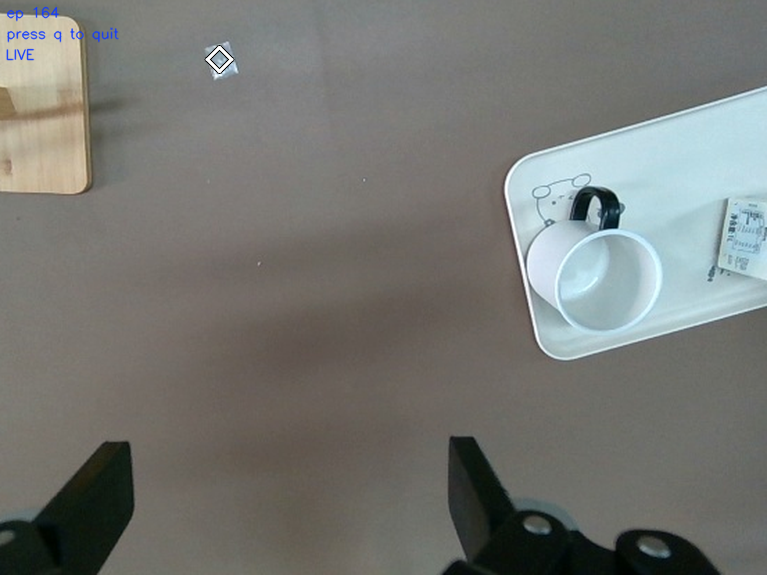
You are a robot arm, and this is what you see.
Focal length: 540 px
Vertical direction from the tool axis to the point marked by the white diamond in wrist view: up
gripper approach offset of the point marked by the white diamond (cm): 35
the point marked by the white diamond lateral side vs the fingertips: left
